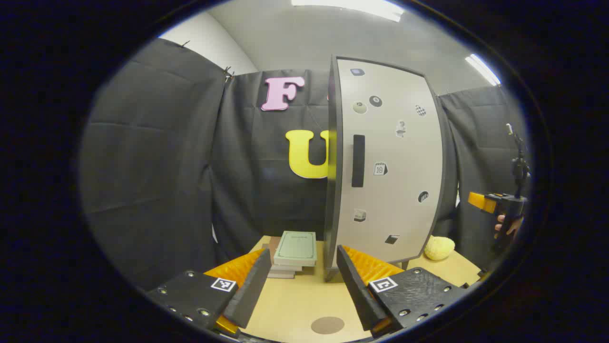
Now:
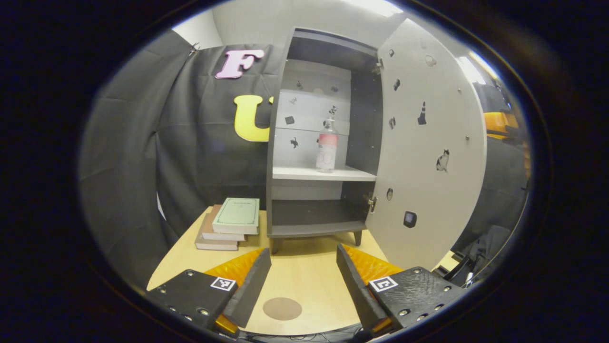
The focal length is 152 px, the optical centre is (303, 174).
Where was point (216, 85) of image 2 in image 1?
[264, 118]
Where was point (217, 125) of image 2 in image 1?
[271, 161]
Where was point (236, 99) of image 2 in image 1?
[287, 134]
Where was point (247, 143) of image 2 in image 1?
[302, 180]
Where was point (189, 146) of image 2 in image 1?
[244, 180]
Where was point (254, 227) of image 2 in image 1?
[312, 261]
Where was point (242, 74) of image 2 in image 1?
[288, 106]
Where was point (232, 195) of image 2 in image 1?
[290, 229]
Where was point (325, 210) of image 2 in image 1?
hidden
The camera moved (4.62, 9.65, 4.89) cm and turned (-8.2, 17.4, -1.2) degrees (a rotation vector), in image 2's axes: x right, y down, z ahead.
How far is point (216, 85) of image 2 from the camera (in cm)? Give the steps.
Match in image 1: (264, 118)
Lens distortion: too large to triangulate
Estimated depth ≈ 66.0 cm
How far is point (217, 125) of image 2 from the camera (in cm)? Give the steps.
Match in image 1: (271, 161)
Lens distortion: too large to triangulate
Estimated depth ≈ 70.0 cm
